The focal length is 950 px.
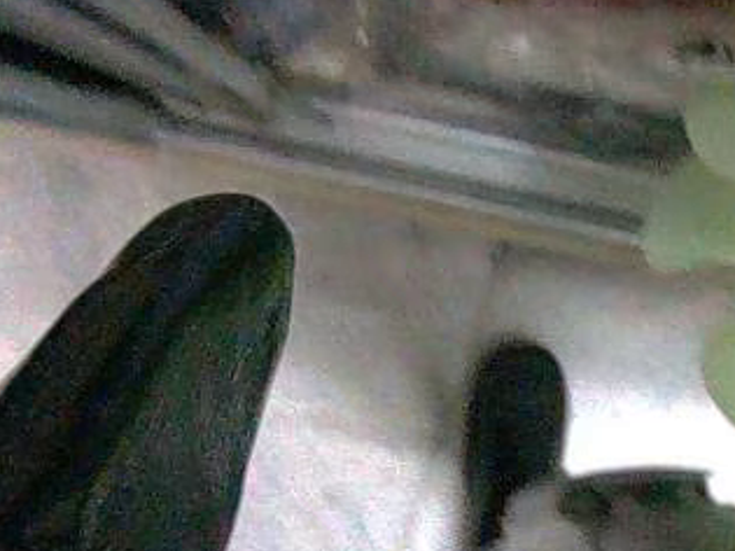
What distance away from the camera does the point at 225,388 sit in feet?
0.287

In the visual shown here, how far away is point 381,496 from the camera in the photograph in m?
0.653

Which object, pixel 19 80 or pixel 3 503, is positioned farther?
pixel 19 80

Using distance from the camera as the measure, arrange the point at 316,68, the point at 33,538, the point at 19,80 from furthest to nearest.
the point at 316,68, the point at 19,80, the point at 33,538

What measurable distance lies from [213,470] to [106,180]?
0.589 m

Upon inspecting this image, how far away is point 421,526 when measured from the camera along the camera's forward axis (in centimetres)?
65.2

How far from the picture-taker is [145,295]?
8.0 cm

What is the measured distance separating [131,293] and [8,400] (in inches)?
0.51

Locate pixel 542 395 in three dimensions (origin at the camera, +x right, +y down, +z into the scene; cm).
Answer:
(11.6, 7.9, 62.7)

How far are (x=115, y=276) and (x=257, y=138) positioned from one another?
18.00 inches

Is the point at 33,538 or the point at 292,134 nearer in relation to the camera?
the point at 33,538

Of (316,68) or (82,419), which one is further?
(316,68)

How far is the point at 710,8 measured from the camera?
287mm

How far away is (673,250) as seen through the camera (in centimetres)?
42.7

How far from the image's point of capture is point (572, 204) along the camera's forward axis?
513mm

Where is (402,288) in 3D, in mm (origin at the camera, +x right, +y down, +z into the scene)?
(24, 8, 637)

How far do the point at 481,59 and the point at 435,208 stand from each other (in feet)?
0.400

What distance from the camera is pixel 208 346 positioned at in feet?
0.270

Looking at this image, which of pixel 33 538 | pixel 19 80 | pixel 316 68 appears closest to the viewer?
pixel 33 538

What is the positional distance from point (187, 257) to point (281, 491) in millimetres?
590

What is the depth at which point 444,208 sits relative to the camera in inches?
20.93

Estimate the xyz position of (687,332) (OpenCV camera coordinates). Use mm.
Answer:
(215, 39, 623)
